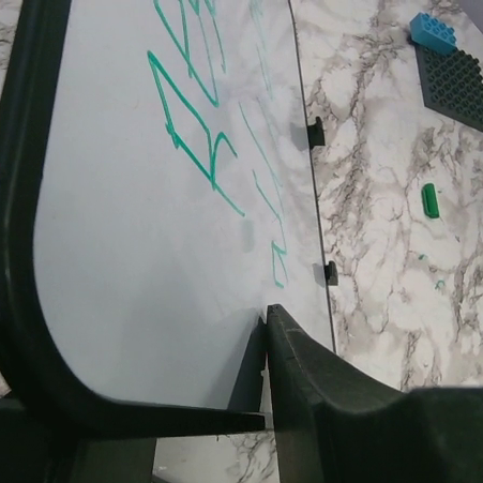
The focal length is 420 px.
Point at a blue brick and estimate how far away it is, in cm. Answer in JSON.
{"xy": [433, 34], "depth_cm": 55.4}
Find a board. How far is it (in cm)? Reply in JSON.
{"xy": [179, 225], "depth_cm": 10.6}
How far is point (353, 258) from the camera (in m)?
0.409
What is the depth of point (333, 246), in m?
0.402
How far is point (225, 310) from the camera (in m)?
0.123
